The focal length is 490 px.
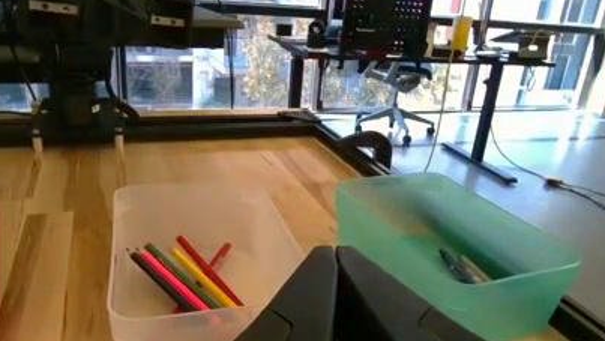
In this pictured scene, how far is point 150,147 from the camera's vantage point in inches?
28.03

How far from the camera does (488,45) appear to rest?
3.165m

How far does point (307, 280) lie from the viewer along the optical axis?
0.085 metres

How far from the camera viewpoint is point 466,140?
3.950 meters

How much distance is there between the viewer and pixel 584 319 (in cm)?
38.2

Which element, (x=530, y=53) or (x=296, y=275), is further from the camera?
(x=530, y=53)

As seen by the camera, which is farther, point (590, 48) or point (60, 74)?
point (590, 48)

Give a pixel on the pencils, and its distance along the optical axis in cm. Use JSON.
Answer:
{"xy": [185, 277], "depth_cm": 37.9}

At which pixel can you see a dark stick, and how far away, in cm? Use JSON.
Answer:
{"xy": [461, 268], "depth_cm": 45.8}

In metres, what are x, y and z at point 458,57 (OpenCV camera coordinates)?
(0.924, -0.667, 2.916)

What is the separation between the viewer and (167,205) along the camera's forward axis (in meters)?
0.415

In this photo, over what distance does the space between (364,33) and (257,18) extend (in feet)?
4.091

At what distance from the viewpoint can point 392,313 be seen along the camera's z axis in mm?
73

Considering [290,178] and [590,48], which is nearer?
[290,178]

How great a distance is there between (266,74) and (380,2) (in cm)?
133.8

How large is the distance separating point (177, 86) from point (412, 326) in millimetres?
3539

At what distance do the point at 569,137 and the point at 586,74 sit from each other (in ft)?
3.705

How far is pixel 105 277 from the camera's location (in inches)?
15.72

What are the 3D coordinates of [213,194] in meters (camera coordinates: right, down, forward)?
(-0.079, 0.021, 0.431)
